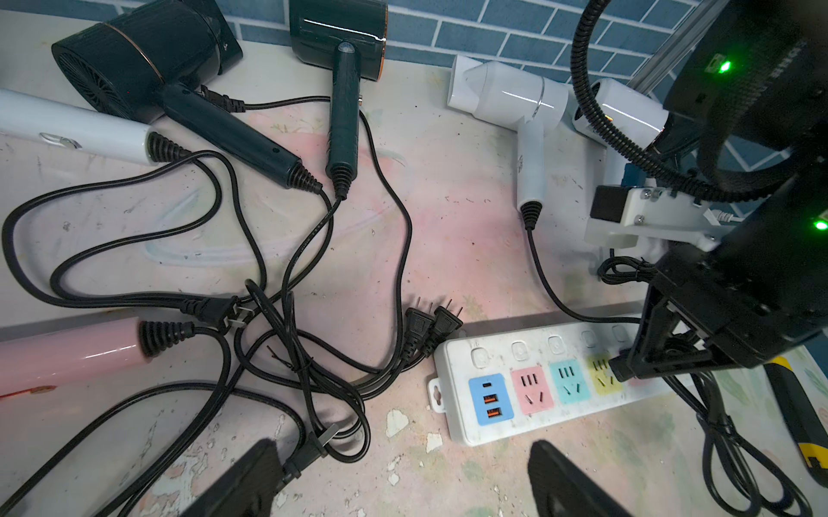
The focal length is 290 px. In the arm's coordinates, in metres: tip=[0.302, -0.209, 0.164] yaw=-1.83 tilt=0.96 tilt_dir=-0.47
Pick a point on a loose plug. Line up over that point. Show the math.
Loose plug: at (313, 446)
Going straight down, the gripper lands at: (352, 436)
Gap right in the image ≈ -0.026 m
Gap up in the image ≈ -0.006 m
Image right, in the arm's axes = (cos(yaw), sin(yaw)) = (cos(-1.83), sin(-1.83)) = (-0.256, -0.967)
Image up, in the arm's axes = (-sin(yaw), cos(yaw)) = (0.967, -0.256)
Move = gap right × image right + gap up × image up = -0.026 × (-0.256, -0.967) + (-0.006) × (0.967, -0.256) = (0.001, 0.027) m
Target = tip + move = (0.302, -0.209) + (0.001, 0.027) = (0.303, -0.182) m
Length of the move = √(0.001² + 0.027²) = 0.027 m
Lined up to begin with (within 0.02 m)? 0.027 ≥ 0.02, so no
